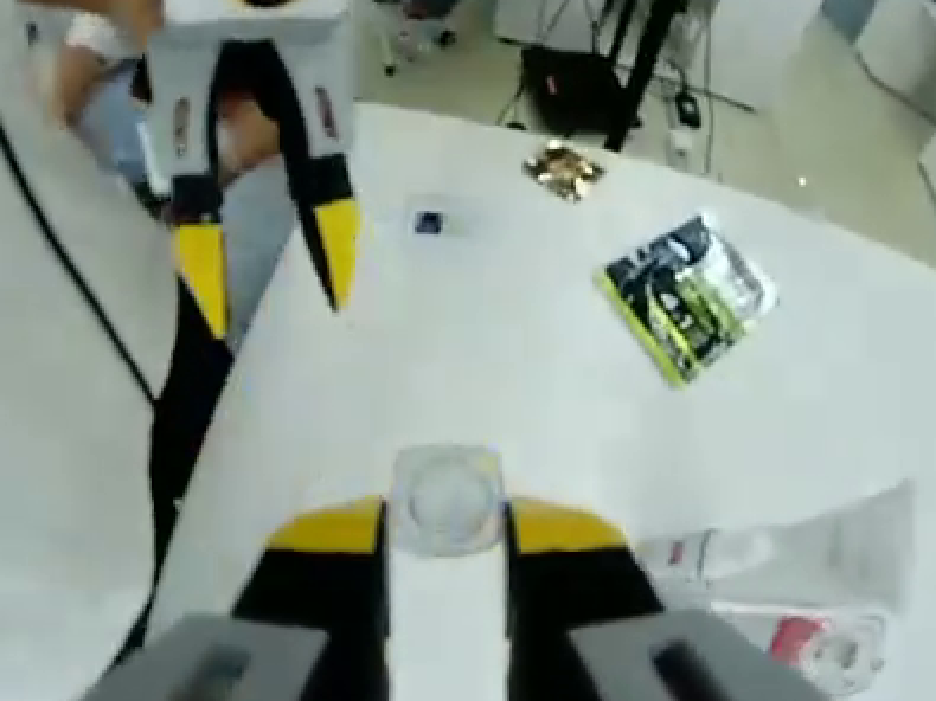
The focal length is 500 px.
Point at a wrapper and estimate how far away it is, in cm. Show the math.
Position in the image: (565, 171)
Edge pixels: (540, 151), (589, 188)
Size in the image = √((589 - 540)² + (188 - 151)²) = 61 px
Actual size ≈ 5.9 cm
Depth = focal length · actual size / size in the image = 500 · 5.9 / 61 = 48.4 cm
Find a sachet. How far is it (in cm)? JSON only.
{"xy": [688, 294], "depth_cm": 38.4}
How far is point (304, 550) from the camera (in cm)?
8.1
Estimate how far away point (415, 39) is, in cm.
179.8
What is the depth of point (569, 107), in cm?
150.6
